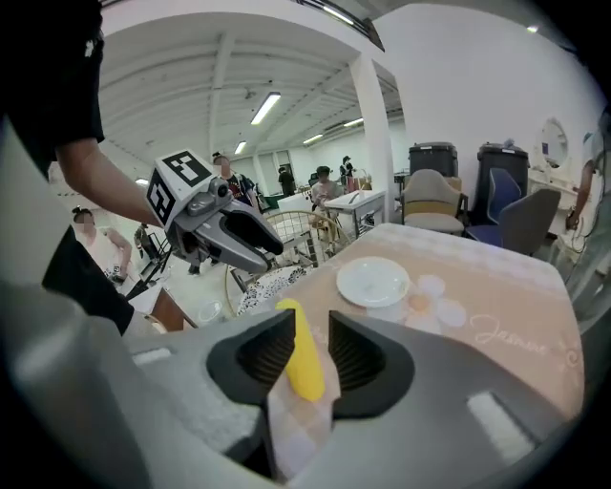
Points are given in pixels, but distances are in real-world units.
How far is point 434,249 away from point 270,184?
587.5 centimetres

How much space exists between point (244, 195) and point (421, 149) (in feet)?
7.377

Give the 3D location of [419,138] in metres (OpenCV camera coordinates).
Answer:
(1.721, -1.613, 1.665)

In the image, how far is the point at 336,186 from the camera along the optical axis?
2.506 metres

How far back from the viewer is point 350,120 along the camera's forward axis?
13.505ft

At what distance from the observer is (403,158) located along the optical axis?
3.867 metres

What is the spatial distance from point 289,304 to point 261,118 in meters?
3.495

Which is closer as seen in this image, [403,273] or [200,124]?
[403,273]

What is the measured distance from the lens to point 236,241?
0.519 ft

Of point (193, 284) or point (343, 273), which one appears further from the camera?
point (193, 284)

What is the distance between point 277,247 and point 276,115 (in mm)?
4236

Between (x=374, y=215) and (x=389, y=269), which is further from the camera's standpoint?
(x=374, y=215)

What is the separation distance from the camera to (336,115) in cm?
360.7

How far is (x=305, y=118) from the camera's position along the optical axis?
3.572m

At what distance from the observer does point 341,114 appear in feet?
11.680

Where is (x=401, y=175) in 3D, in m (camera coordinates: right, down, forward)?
(1.954, -1.391, 2.659)

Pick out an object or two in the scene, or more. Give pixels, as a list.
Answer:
- cob (304, 363)

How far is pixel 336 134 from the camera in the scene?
4.864m
